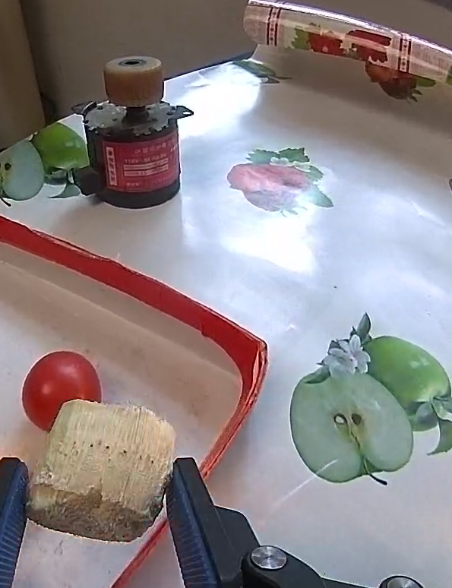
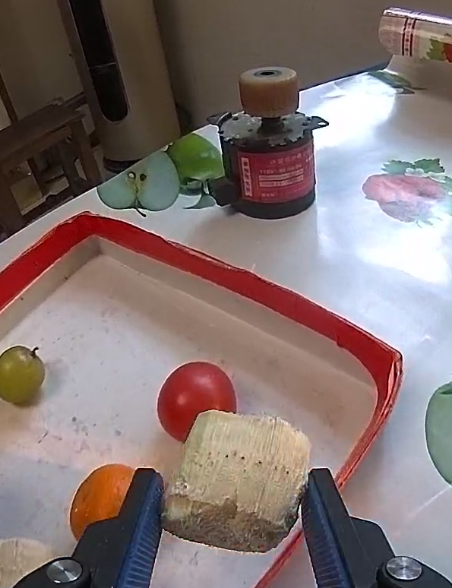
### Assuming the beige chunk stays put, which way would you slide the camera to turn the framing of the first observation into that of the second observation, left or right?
left

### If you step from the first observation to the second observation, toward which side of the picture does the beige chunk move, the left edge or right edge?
right edge

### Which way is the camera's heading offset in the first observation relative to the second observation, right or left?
right

